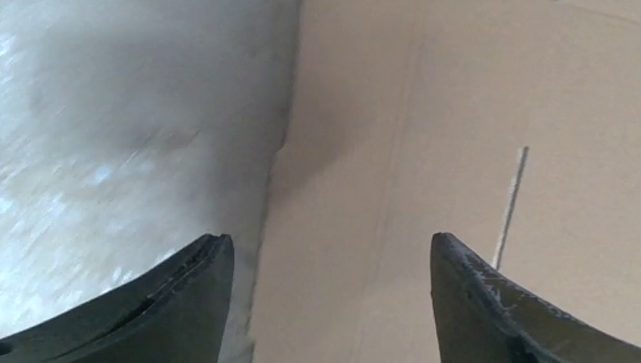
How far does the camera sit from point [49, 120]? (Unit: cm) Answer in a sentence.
I'd estimate 17 centimetres.

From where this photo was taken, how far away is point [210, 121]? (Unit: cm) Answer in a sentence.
Point [210, 121] sits about 18 centimetres away.

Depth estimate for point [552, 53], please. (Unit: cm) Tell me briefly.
Depth: 22 centimetres.

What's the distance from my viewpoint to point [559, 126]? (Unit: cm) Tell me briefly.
Roughly 23 centimetres from the viewpoint.

